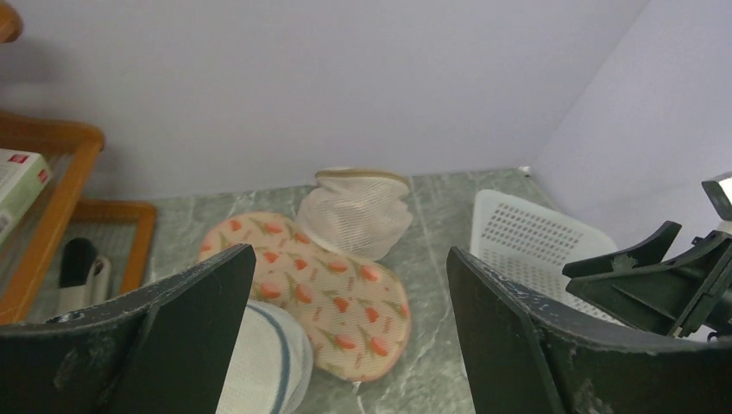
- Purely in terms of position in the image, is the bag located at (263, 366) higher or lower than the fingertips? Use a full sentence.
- In the image, the bag located at (263, 366) appears lower than the fingertips.
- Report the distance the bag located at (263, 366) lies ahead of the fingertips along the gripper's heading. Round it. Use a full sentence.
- For the fingertips to be even with the bag located at (263, 366), the arm must advance 0.03 m.
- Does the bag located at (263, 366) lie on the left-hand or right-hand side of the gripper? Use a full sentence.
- The bag located at (263, 366) is positioned to the gripper's left.
